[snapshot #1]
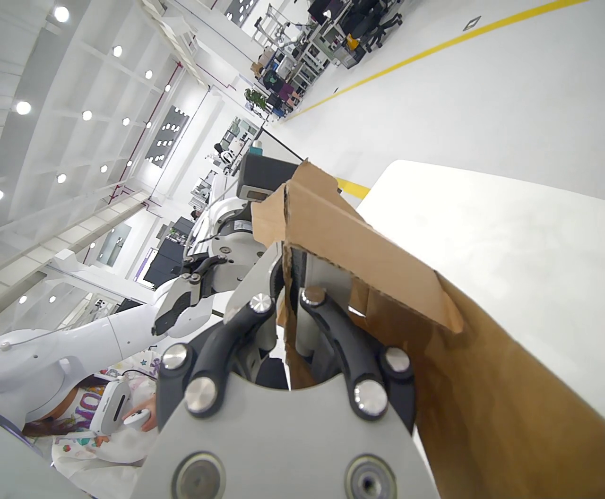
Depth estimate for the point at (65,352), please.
34 centimeters.
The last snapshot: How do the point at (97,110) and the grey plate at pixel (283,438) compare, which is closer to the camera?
The grey plate at pixel (283,438).
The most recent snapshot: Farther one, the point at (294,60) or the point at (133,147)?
The point at (133,147).
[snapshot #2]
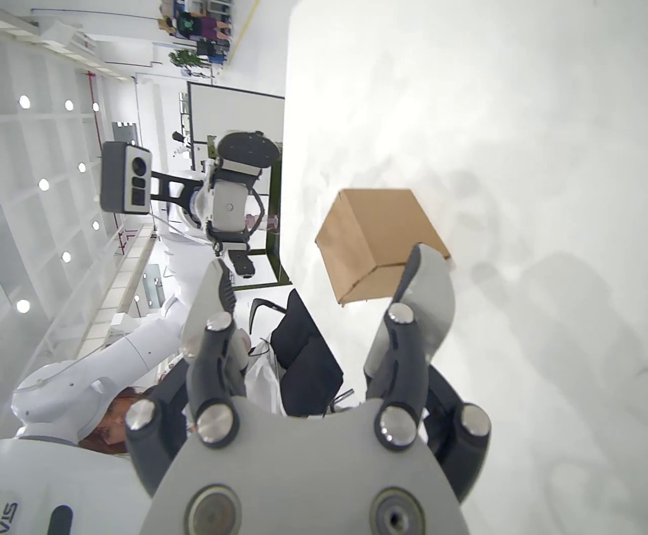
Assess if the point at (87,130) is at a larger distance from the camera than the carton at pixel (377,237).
Yes.
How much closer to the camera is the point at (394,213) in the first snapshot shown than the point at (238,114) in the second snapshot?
107 centimeters.
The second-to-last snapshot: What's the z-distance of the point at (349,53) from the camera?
349 centimeters.
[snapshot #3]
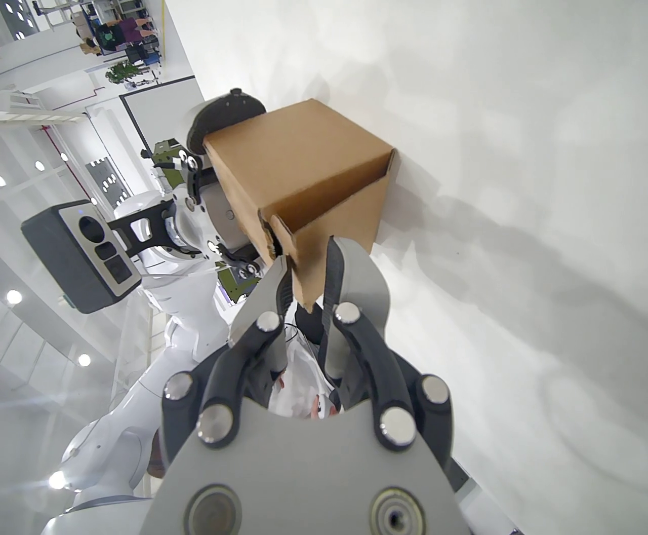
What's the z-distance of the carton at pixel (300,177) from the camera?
12 centimeters.
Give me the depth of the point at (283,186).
11 centimeters.
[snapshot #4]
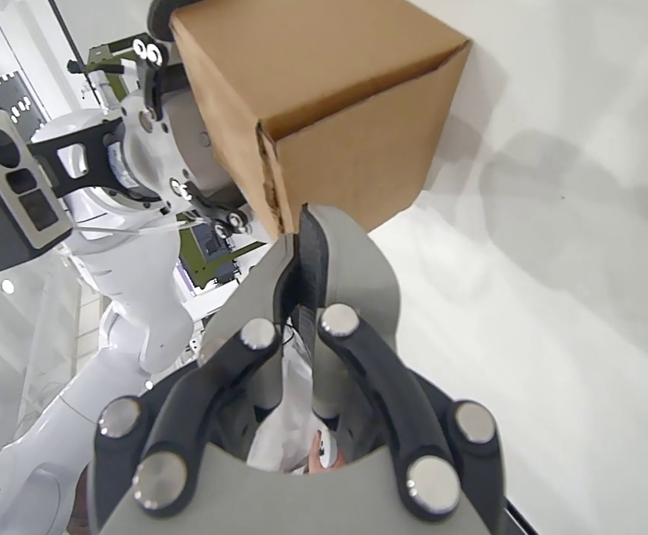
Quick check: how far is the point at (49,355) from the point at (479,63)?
690 centimeters.
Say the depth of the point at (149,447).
6 centimeters.
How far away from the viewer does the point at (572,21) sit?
9 centimeters.
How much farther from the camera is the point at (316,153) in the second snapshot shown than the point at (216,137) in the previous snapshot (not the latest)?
30 centimeters.
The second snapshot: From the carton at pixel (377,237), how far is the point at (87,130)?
808 centimeters.
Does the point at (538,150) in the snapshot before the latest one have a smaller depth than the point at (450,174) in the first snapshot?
Yes.
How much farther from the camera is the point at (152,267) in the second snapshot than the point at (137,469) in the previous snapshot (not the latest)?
536 centimeters.
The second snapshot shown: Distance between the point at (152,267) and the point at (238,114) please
556 centimeters.
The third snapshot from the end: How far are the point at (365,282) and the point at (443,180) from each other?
12 centimeters.
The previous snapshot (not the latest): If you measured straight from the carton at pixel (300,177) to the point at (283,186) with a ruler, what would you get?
1 centimeter.
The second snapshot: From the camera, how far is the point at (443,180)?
21 centimeters.
